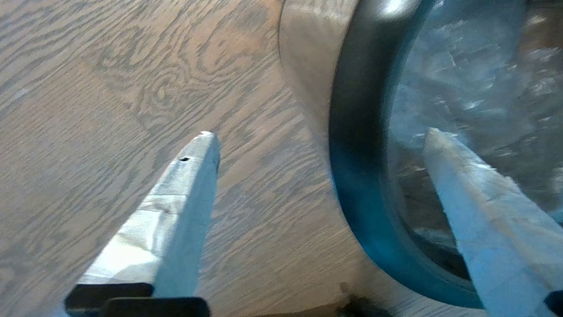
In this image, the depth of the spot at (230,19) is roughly 39.7 cm.
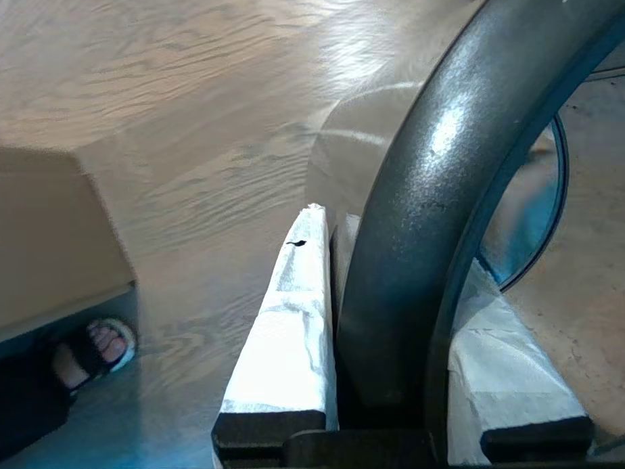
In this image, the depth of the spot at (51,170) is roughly 82.1 cm.
